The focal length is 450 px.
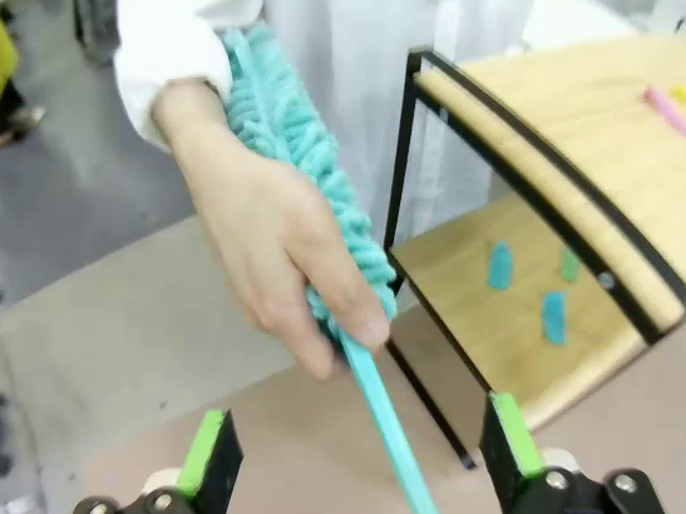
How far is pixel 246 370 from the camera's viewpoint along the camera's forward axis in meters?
1.42

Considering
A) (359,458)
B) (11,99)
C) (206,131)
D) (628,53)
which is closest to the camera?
(206,131)

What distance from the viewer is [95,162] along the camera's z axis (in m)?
2.04

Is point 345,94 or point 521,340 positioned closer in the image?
point 521,340

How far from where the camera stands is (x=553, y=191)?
8.04 inches

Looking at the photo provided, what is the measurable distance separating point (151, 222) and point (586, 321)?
1.78 metres

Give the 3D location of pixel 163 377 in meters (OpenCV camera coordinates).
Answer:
(-0.601, 0.403, 1.410)

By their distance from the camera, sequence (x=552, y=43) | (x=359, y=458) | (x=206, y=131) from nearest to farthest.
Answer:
(x=206, y=131), (x=359, y=458), (x=552, y=43)

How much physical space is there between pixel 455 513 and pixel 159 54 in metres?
0.49

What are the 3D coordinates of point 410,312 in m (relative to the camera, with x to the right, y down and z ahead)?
(0.083, 0.068, 0.551)

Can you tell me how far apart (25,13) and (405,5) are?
15.946 ft

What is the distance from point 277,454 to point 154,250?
1.46 metres

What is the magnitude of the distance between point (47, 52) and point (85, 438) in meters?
3.19

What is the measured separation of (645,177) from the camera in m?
0.21

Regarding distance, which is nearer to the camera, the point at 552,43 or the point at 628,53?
the point at 628,53

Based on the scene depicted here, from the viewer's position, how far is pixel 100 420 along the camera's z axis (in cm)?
131.0

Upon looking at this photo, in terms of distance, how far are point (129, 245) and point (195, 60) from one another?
1.65 meters

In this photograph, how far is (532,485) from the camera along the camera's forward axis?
8.8 cm

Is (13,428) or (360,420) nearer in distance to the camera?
(360,420)

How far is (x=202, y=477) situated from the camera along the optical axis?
0.330 ft

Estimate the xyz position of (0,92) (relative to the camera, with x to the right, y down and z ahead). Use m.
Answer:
(-1.969, -0.988, 1.983)

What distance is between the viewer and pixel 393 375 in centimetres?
50.4

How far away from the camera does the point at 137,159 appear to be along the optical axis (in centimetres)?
203.0
